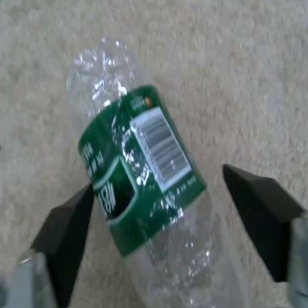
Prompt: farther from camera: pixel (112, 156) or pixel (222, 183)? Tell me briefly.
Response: Of pixel (112, 156) and pixel (222, 183), the one with the larger depth is pixel (222, 183).

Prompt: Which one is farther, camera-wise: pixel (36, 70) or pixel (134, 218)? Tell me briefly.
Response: Measured from the camera, the farther of pixel (36, 70) and pixel (134, 218) is pixel (36, 70).

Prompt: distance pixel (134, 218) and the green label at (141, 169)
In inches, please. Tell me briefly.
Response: The straight-line distance between pixel (134, 218) and the green label at (141, 169) is 0.6 inches.

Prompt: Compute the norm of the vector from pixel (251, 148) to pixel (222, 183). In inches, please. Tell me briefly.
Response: The distance separating pixel (251, 148) and pixel (222, 183) is roughly 1.2 inches.

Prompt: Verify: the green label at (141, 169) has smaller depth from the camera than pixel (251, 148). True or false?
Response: true

